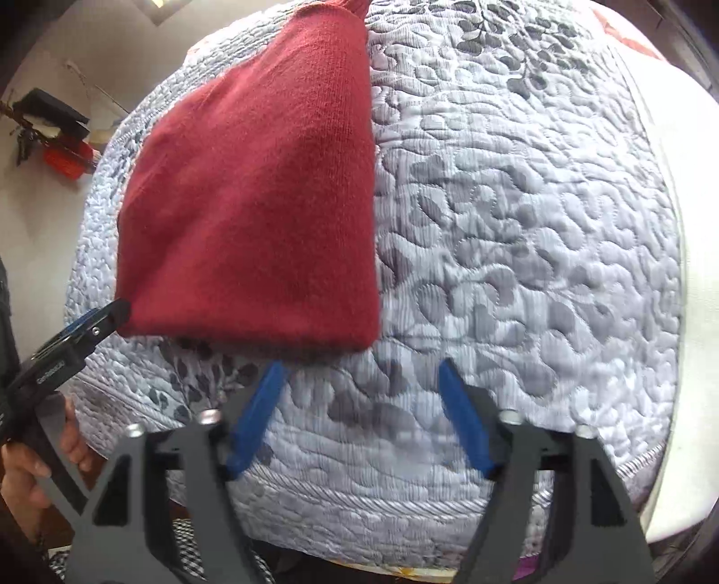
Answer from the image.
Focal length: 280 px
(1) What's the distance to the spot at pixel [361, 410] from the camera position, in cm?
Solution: around 15.8 cm
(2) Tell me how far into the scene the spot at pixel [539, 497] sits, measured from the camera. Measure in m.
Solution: around 0.123 m
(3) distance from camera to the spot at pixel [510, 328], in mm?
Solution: around 143 mm
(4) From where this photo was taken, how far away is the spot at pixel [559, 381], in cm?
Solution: around 12.9 cm
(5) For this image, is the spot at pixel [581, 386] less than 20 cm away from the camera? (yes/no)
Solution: yes
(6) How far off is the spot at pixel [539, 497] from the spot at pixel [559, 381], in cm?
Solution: around 8.6 cm
